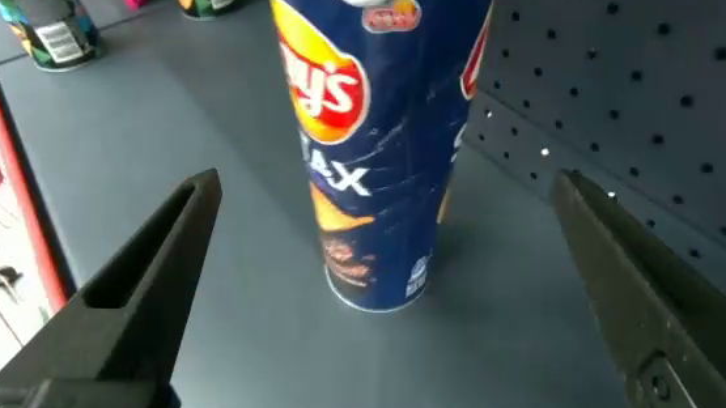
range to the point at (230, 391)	229 mm.
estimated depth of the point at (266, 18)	472 mm.
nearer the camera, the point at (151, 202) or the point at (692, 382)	The point at (692, 382).
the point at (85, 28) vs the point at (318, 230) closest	The point at (318, 230).
